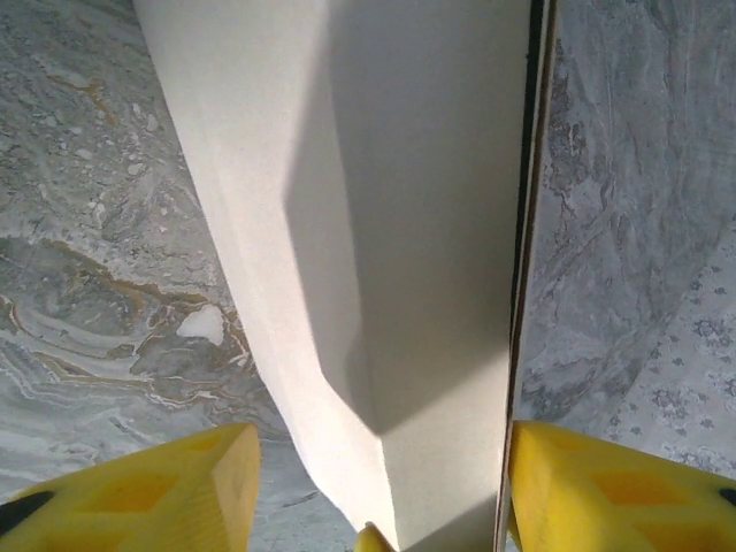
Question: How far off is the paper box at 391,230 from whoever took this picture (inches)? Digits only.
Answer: 2.9

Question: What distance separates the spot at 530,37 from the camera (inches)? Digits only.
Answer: 2.5

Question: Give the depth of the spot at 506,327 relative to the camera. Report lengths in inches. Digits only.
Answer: 3.3

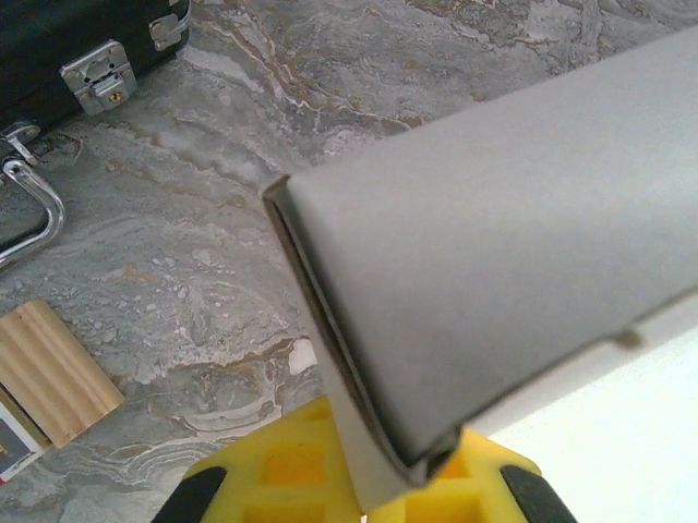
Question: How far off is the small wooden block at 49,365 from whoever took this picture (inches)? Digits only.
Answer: 7.2

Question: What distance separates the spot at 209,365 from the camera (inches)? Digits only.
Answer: 8.5

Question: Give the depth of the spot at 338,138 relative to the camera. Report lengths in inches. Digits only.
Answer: 9.8

